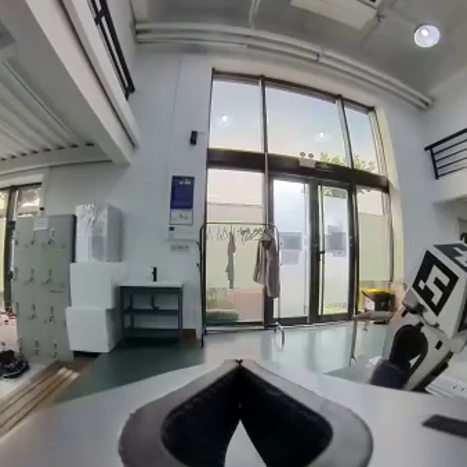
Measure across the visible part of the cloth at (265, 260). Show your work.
Real size ≈ 74.7 cm
Edges: (264, 237), (267, 294)
Apparent size = sqrt((267 - 264)^2 + (294 - 237)^2) = 57 px
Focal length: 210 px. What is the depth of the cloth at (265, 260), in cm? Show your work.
Distance from the camera = focal length * real size / apparent size = 210 * 74.7 / 57 = 275.2 cm
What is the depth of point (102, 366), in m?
1.65
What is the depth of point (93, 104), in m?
1.31
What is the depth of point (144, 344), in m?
2.21
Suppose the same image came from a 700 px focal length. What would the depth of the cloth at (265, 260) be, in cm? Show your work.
Distance from the camera = focal length * real size / apparent size = 700 * 74.7 / 57 = 917.4 cm
